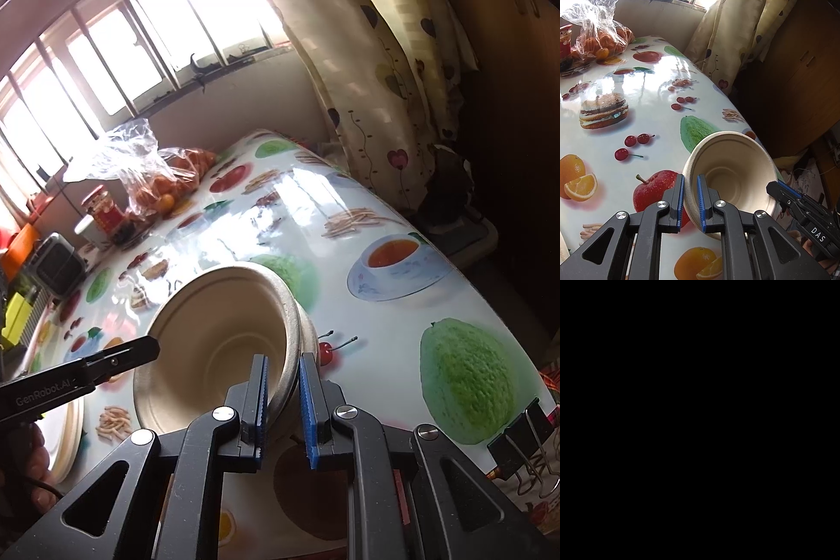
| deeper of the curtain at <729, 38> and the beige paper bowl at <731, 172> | the curtain |
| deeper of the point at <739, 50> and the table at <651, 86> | the point at <739, 50> |
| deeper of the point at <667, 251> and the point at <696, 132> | the point at <696, 132> |
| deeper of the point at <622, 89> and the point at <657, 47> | the point at <657, 47> |
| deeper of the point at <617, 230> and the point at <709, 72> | the point at <709, 72> |
